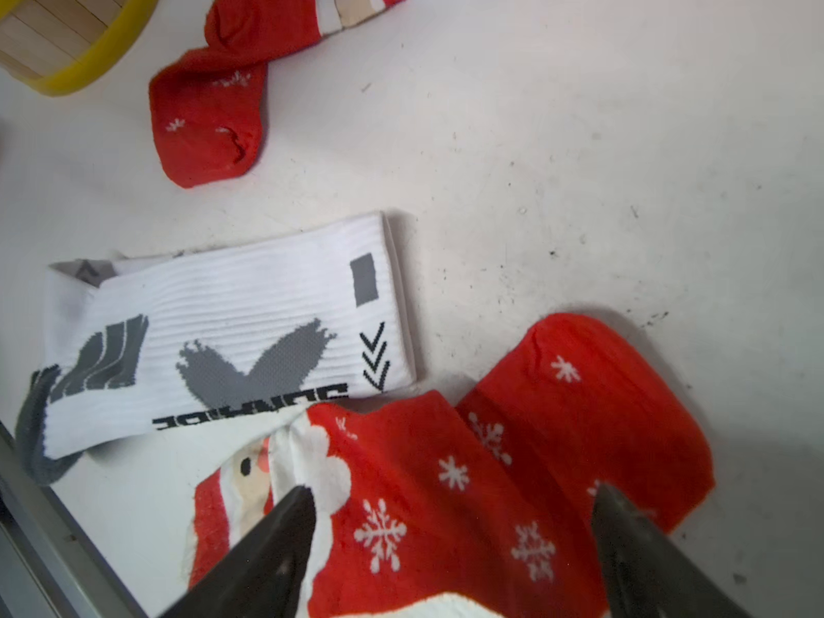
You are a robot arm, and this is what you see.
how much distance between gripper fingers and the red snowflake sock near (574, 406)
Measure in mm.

66 millimeters

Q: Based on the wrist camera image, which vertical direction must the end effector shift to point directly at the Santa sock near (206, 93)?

up

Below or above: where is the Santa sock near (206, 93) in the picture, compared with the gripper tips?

above

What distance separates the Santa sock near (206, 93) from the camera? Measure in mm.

231 millimeters

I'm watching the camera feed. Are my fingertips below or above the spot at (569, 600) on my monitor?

above

